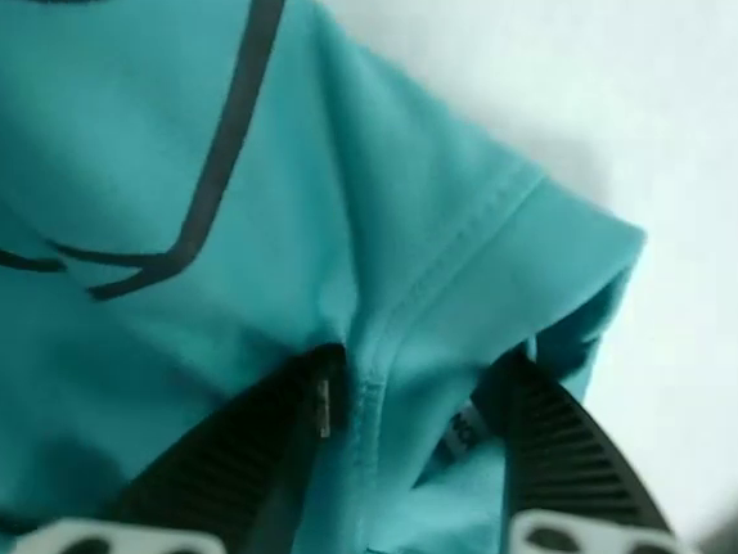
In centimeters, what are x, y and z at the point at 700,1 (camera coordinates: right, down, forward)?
(5.3, -4.4, 9.2)

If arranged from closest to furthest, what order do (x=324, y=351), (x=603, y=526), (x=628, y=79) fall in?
1. (x=603, y=526)
2. (x=628, y=79)
3. (x=324, y=351)

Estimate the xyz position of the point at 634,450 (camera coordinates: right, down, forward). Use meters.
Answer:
(0.060, 0.039, 0.130)

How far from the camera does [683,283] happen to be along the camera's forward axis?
0.369 ft

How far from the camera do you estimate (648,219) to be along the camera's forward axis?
0.107m

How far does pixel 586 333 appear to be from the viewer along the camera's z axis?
111 mm

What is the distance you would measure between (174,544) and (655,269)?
95 millimetres

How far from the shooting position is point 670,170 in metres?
0.103

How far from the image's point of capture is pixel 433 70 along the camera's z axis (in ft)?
0.323

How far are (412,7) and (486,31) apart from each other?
0.013 metres

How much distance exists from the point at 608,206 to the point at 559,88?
2.4 cm

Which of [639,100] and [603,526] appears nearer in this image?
[603,526]

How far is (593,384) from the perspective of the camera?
0.404 feet

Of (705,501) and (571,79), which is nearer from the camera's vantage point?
(571,79)

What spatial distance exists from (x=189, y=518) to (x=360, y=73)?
71mm

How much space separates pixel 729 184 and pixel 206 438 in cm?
10.2

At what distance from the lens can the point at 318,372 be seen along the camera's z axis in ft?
0.376

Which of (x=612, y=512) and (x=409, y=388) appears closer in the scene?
(x=612, y=512)

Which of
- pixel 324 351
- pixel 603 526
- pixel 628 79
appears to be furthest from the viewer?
pixel 324 351

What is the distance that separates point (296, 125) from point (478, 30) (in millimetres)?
34

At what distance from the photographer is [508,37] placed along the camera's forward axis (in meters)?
0.096

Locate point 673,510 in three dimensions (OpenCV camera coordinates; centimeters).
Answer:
(7.2, 5.6, 13.7)

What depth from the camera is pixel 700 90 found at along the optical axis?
0.098 m
